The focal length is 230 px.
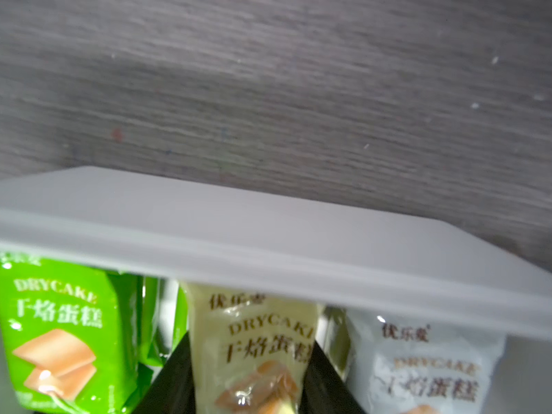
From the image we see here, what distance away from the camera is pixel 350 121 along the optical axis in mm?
91

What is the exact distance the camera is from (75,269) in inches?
2.55

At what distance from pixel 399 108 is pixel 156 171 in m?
0.098

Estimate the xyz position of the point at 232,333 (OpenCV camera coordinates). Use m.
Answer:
(-0.012, 0.031, 0.059)

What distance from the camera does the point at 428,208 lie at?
102mm

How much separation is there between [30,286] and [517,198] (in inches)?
7.02

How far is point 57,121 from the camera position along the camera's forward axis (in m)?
0.086

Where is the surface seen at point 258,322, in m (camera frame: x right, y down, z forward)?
(-0.005, 0.028, 0.061)

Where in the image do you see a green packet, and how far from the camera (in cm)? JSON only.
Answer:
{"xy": [57, 333], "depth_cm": 7.1}

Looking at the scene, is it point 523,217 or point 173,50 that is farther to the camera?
point 523,217

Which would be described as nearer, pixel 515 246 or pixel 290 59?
pixel 290 59

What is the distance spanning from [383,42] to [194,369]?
0.115m

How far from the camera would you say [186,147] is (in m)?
0.091

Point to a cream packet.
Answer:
(255, 369)

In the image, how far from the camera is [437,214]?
0.337 ft

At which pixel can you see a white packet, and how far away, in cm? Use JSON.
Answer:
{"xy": [431, 369], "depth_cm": 7.9}

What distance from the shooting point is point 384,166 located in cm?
9.7

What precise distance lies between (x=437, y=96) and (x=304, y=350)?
93 millimetres

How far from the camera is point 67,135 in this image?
0.088 meters

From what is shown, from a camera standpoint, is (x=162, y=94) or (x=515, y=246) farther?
(x=515, y=246)
